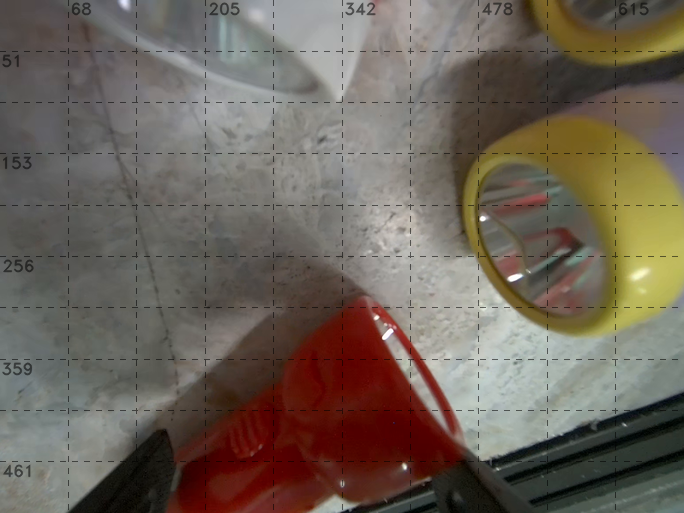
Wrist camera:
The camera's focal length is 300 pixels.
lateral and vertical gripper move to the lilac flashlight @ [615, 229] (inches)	2.5 right, 2.7 up
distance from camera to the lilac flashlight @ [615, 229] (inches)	2.4
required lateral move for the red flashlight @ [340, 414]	right
